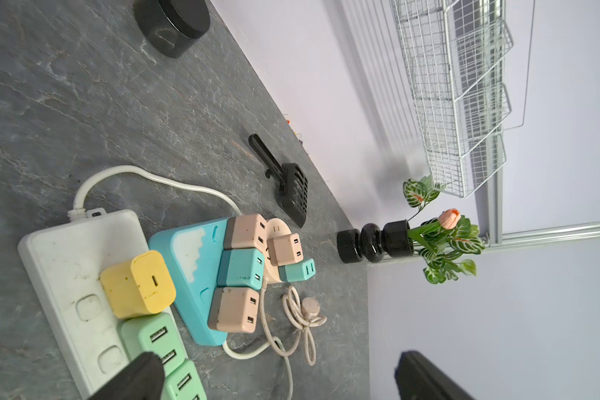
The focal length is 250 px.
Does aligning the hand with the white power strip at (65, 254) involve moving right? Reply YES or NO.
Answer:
NO.
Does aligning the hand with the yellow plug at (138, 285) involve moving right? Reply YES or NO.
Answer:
NO.
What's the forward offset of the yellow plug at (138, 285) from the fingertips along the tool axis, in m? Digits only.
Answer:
0.077
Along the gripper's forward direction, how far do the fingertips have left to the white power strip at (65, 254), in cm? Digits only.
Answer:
9.2
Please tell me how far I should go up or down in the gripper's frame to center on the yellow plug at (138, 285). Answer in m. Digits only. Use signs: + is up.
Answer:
-0.029
